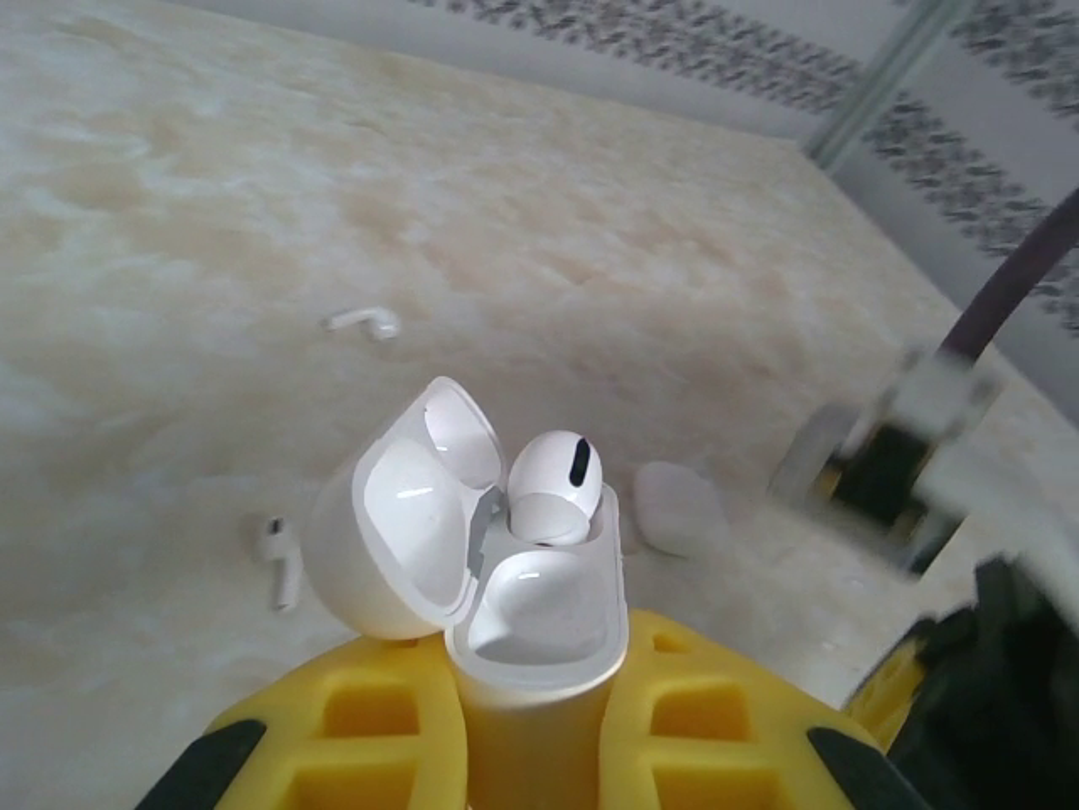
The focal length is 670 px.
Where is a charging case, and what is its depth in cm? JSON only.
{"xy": [413, 556], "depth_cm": 7.4}
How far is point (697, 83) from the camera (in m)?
0.696
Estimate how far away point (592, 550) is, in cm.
9.5
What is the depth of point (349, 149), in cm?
40.8
